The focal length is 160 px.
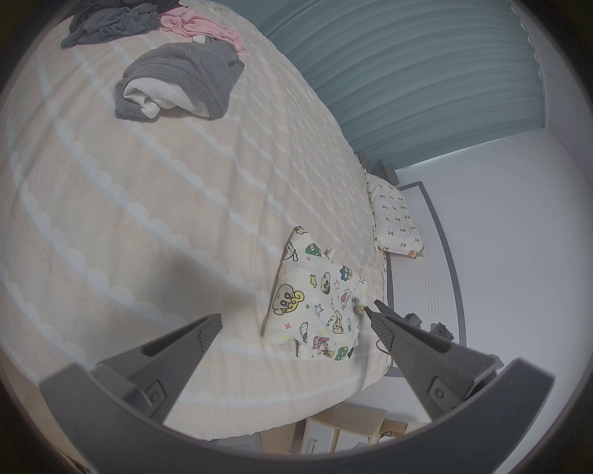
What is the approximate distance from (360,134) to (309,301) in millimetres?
1621

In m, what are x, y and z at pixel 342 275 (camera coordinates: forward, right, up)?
(0.355, 0.107, -0.087)

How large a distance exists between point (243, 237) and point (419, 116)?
5.689ft

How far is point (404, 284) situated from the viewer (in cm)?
90.4

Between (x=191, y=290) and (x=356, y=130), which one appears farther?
(x=356, y=130)

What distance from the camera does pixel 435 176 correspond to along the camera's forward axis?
3.673ft

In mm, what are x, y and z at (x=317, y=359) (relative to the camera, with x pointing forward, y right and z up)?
(276, 46, -250)

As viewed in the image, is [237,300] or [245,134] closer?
[237,300]

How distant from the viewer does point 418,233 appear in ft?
3.111

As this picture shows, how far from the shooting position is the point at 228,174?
21.8 centimetres

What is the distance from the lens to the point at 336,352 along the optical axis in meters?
0.283

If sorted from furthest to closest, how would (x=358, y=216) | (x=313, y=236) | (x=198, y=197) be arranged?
(x=358, y=216), (x=313, y=236), (x=198, y=197)

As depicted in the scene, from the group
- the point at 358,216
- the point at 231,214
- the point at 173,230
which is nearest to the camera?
the point at 173,230

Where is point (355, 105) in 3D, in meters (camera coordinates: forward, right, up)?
(1.061, 0.508, 1.108)

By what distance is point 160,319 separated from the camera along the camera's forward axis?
0.380ft

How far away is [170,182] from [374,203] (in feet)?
3.647

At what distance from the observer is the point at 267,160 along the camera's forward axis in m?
0.293

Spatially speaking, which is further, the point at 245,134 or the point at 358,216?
the point at 358,216

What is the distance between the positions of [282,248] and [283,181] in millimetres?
141

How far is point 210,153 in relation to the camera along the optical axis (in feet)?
0.661

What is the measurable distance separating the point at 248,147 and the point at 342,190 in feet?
1.459

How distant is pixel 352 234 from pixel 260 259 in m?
0.434

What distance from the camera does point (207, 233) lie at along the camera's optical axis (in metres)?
0.179
